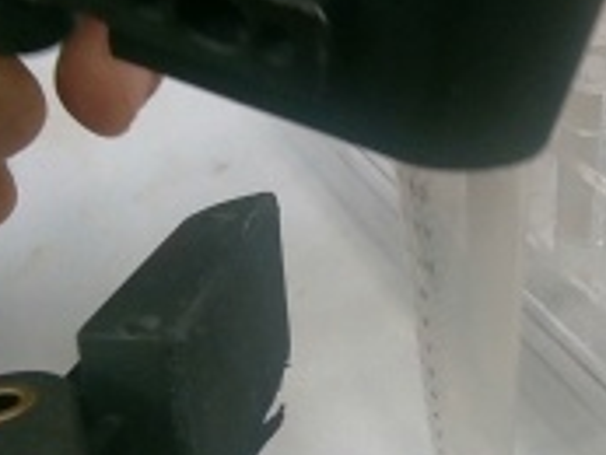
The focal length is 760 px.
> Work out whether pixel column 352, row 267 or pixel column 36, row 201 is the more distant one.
Pixel column 36, row 201 sits farther back.
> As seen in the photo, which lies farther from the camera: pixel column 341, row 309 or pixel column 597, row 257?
Looks like pixel column 341, row 309.
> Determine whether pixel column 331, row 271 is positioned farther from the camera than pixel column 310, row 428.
yes
